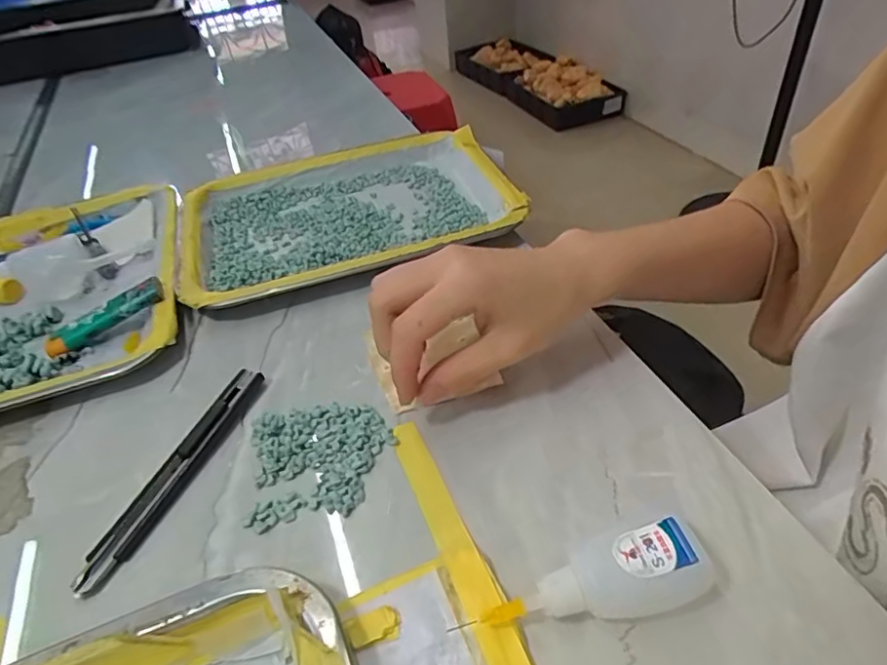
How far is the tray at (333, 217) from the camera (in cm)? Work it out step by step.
Opposite edges: (179, 282), (527, 195)
Actual size: about 29.0 cm
Apparent size = sqrt((527 - 179)^2 + (282 - 195)^2) = 359 px
Focal length: about 570 px
Distance = focal length * actual size / apparent size = 570 * 29.0 / 359 = 46.0 cm
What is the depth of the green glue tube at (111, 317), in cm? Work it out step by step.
Opposite edges: (46, 353), (161, 284)
Actual size: about 8.9 cm
Apparent size = sqrt((161 - 46)^2 + (353 - 284)^2) = 134 px
Distance = focal length * actual size / apparent size = 570 * 8.9 / 134 = 37.9 cm
